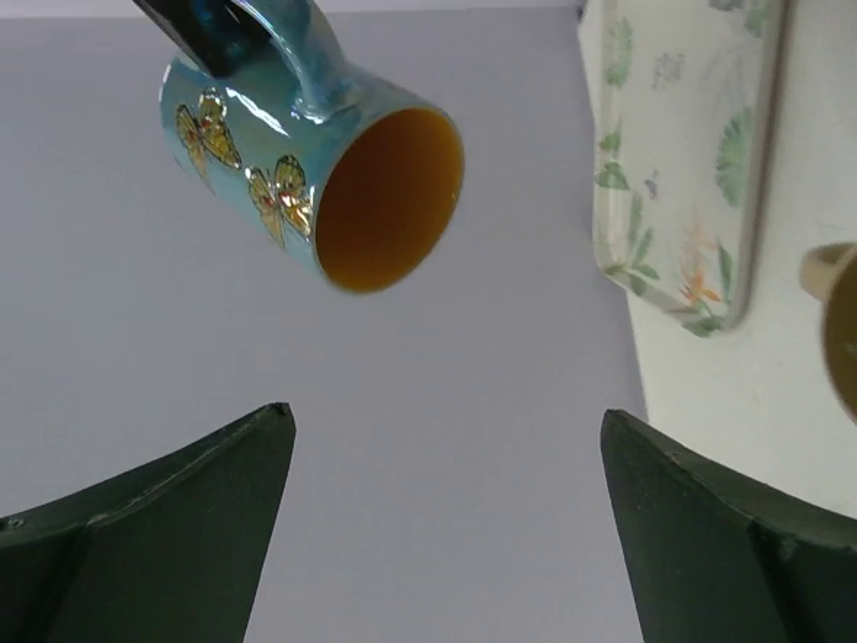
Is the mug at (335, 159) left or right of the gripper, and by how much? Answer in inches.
1.6 inches to the left.

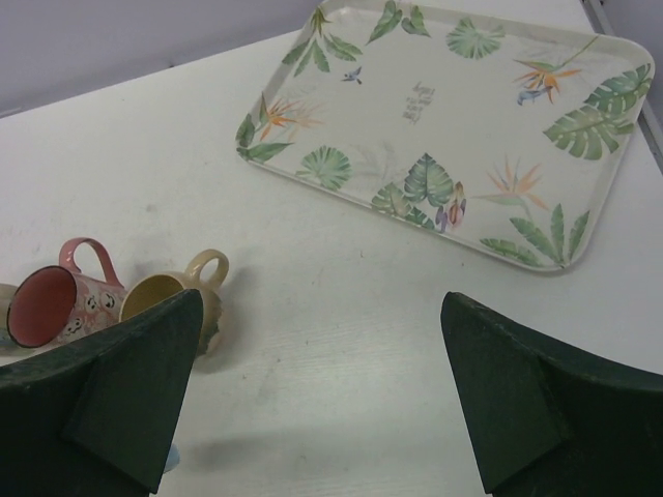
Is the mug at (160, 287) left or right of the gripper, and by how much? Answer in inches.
7.0 inches to the left.

